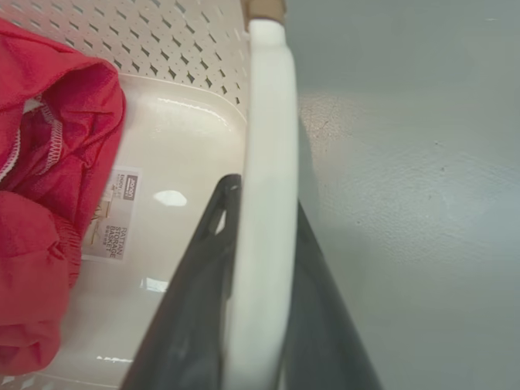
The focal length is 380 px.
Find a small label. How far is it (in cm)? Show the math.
Position in the image: (103, 245)
Edges: (101, 258), (124, 167)
Span in the image = √((124 - 101)² + (258 - 167)²) = 94 px
Actual span ≈ 5.5 cm
Depth = focal length · actual span / span in the image = 380 · 5.5 / 94 = 22.2 cm
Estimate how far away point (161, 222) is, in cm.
22.3
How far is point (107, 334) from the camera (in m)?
0.206
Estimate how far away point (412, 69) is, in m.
0.253
